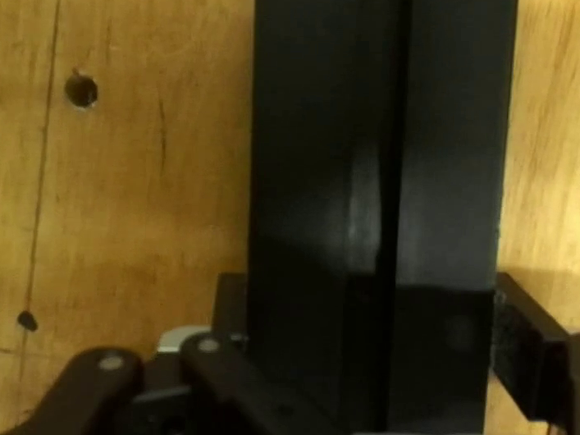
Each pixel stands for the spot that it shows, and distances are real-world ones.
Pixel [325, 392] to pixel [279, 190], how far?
around 54 mm
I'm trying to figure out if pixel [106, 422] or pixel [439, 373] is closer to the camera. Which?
pixel [106, 422]
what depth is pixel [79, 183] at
around 173 mm
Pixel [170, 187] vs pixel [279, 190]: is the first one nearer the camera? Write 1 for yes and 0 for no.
0
